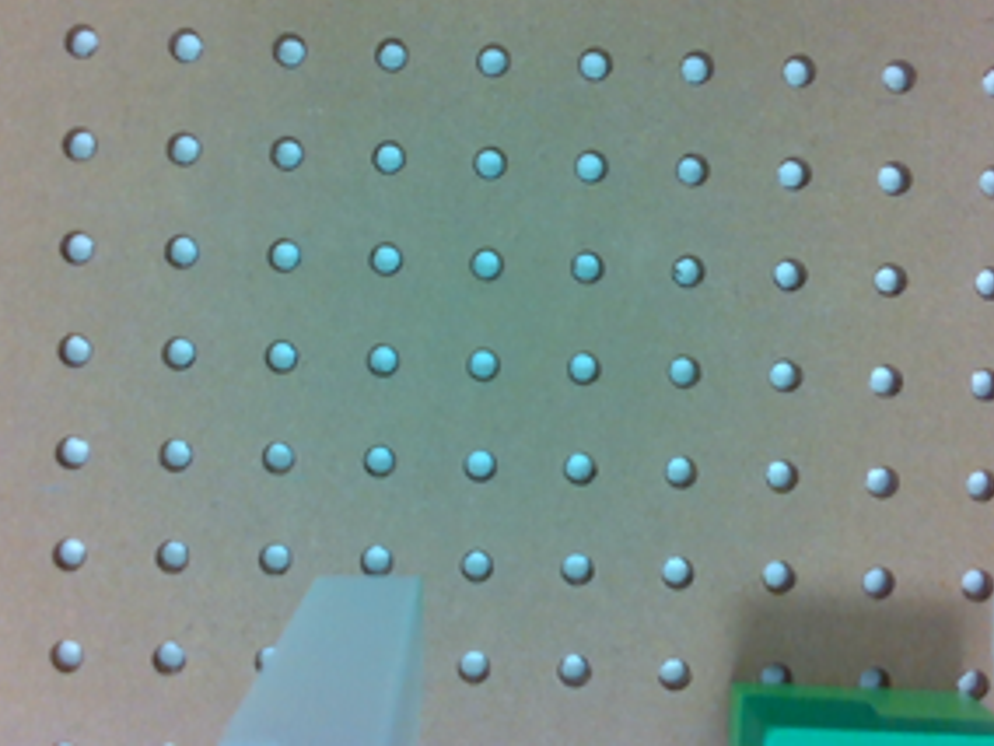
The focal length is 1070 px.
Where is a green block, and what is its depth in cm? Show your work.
Pixel: (869, 716)
Edges: (729, 714), (992, 714)
Span in pixels = 992 - 729 = 263 px
Real span ≈ 6.1 cm
Depth = focal length * real span / span in pixels = 1070 * 6.1 / 263 = 24.8 cm
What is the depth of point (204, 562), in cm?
27.0
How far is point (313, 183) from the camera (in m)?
0.27
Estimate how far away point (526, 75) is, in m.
0.27
